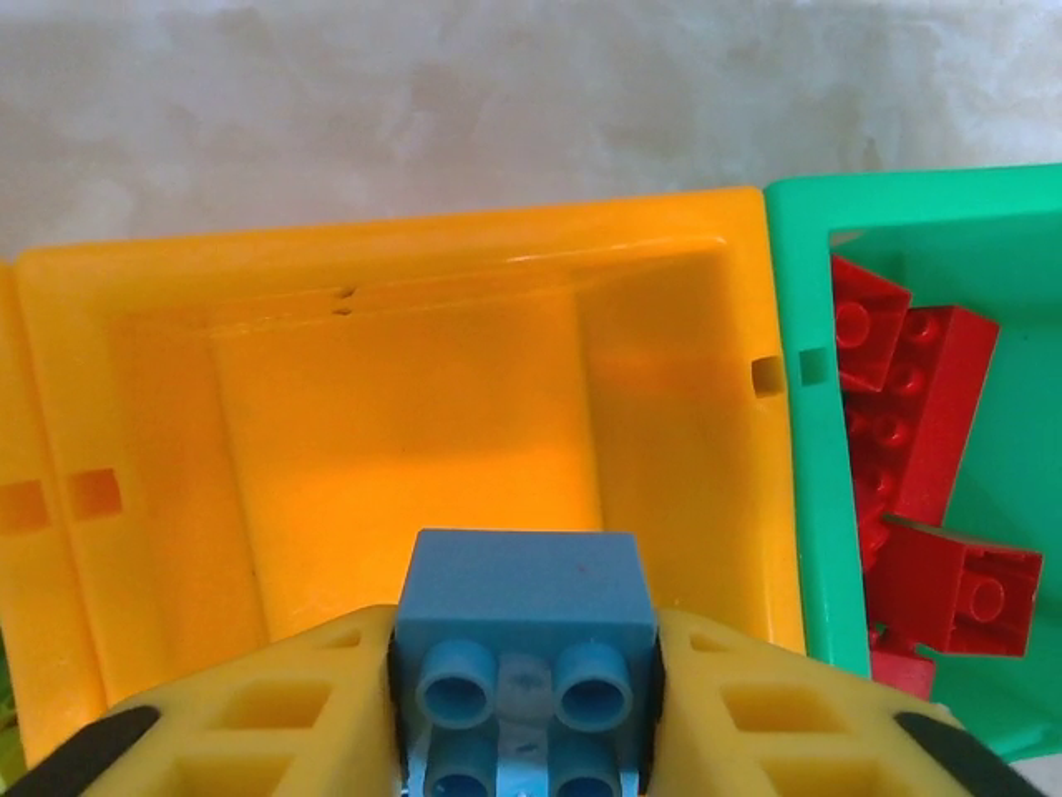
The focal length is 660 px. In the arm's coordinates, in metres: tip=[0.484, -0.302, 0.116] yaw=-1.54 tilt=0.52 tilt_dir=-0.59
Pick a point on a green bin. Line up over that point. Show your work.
Green bin: pixel (797, 432)
Where the gripper would land: (525, 642)
Gap right in the picture ≈ 0.059 m
Gap up in the picture ≈ 0.028 m
Picture right, in the arm's axes = (cos(yaw), sin(yaw)) = (cos(-1.54), sin(-1.54)) = (0.031, -1.000)
Picture up, in the arm's axes = (-sin(yaw), cos(yaw)) = (1.000, 0.031)
Move = gap right · picture right + gap up · picture up = 0.059 · (0.031, -1.000) + 0.028 · (1.000, 0.031) = (0.030, -0.058) m
Target = tip + move = (0.484, -0.302) + (0.030, -0.058) = (0.514, -0.360) m
Distance to move = √(0.030² + (-0.058)²) = 0.065 m
Lined up before the move (within 0.02 m)? 0.065 ≥ 0.02, so no
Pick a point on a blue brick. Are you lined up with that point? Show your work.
Blue brick: pixel (525, 601)
Where the gripper would land: (525, 642)
Gap right in the picture ≈ -0.005 m
Gap up in the picture ≈ 0.011 m
Picture right, in the arm's axes = (cos(yaw), sin(yaw)) = (cos(-1.54), sin(-1.54)) = (0.031, -1.000)
Picture up, in the arm's axes = (-sin(yaw), cos(yaw)) = (1.000, 0.031)
Move = gap right · picture right + gap up · picture up = -0.005 · (0.031, -1.000) + 0.011 · (1.000, 0.031) = (0.011, 0.005) m
Target = tip + move = (0.484, -0.302) + (0.011, 0.005) = (0.495, -0.297) m
Distance to move = √(0.011² + 0.005²) = 0.012 m
Lined up (within 0.02 m)? 0.012 < 0.02, so yes
